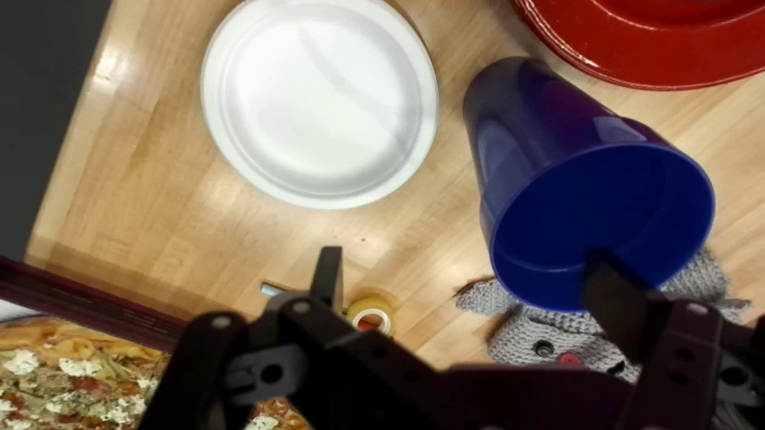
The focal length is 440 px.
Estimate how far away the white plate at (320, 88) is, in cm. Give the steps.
Physical size ≈ 15.3 cm
Edge pixels: (202, 104), (437, 104)
Size in the image = 437 − 202 = 235 px
Depth = focal length × physical size / size in the image = 440 × 15.3 / 235 = 28.6 cm
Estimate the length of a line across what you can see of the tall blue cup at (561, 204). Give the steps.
Physical size ≈ 8.8 cm
Edge pixels: (509, 291), (616, 115)
Size in the image = √((616 − 509)² + (291 − 115)²) = 206 px
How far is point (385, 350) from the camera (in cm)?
9.0
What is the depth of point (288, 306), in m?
0.11
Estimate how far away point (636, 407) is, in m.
0.07
